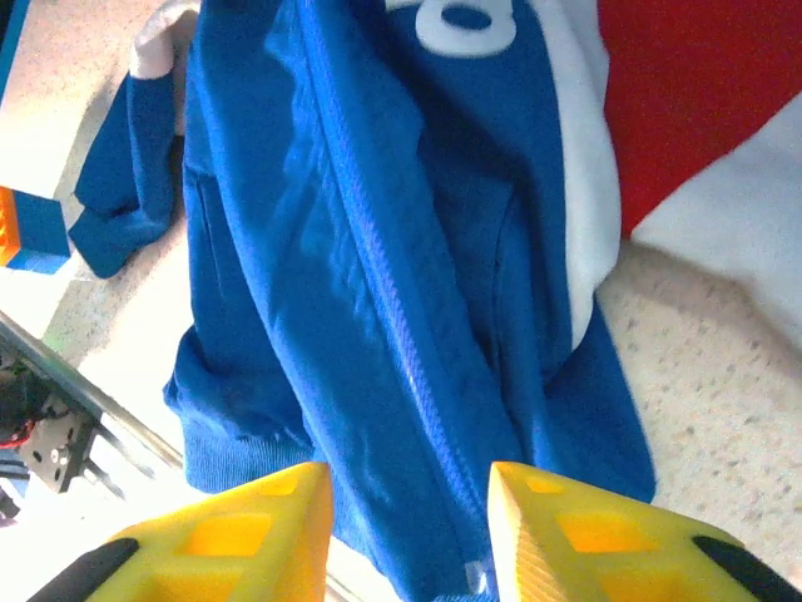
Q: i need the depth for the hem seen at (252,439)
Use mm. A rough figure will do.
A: From the viewpoint of this photo, the hem seen at (252,439) is 245 mm away.
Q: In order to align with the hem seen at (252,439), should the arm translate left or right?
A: Compared with the jaws, the hem seen at (252,439) is off to the left.
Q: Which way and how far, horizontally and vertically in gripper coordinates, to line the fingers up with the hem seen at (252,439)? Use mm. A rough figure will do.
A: The sideways and vertical offset from the gripper's axis to the hem seen at (252,439) is 77 mm left and 96 mm down.
